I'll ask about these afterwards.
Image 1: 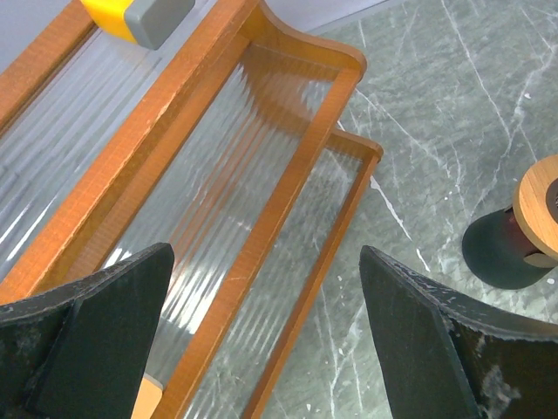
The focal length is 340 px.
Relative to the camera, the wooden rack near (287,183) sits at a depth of 29.5 centimeters.
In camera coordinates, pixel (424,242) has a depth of 42.0 centimeters.
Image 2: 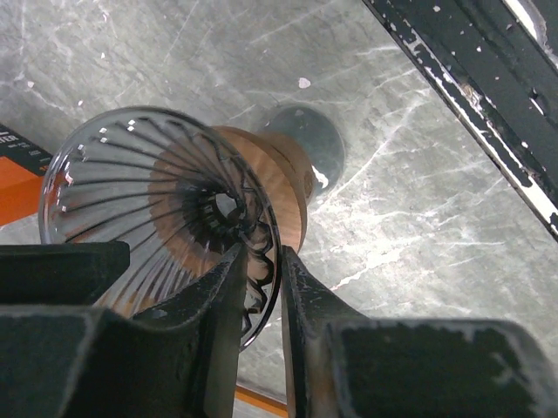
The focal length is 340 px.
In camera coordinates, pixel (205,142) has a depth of 15.7 centimeters.
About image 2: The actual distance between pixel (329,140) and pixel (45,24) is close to 32.8 centimeters.
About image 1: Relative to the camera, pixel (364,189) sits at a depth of 45.5 centimeters.
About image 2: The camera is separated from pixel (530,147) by 25.1 centimeters.
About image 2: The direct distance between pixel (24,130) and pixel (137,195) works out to 36.7 centimeters.
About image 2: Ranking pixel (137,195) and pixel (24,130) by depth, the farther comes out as pixel (24,130).
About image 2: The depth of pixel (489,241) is 28.7 centimeters.
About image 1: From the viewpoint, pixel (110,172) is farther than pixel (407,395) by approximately 4.9 centimeters.
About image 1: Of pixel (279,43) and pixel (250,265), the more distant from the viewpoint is pixel (279,43).
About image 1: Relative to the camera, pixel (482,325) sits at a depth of 7.2 centimeters.
